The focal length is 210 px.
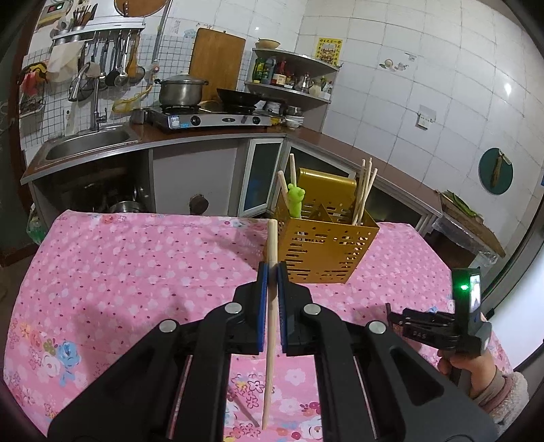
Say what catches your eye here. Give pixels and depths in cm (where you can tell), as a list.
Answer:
- pale wooden chopstick (269, 299)
- green-handled utensil (295, 202): 25.0 cm
- stove (211, 117): 97.1 cm
- sink (88, 146)
- pot (182, 90): 86.2 cm
- yellow perforated utensil holder (325, 252): 30.7 cm

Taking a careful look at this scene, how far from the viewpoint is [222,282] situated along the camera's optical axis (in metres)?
0.305

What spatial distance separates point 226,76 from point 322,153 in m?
0.959

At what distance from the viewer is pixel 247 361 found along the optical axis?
213 mm

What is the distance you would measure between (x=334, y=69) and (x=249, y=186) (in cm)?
126.2

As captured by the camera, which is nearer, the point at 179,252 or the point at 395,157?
the point at 179,252

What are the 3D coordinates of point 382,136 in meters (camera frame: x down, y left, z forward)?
(-0.641, -0.887, 1.433)

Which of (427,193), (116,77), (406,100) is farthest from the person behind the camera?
(406,100)

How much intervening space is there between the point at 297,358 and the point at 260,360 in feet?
0.161

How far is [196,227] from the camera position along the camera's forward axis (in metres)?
0.390

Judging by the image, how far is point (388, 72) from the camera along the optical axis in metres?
1.185

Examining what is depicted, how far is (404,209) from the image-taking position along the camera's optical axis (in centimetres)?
101.6

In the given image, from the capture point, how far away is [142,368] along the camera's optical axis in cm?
4.7

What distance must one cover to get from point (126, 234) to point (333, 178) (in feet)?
1.247

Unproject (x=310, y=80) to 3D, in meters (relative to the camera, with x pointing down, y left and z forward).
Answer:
(-1.119, -0.316, 1.444)

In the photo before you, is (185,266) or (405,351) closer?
(405,351)

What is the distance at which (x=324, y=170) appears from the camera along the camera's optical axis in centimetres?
127.2

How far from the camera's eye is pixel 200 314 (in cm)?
25.1
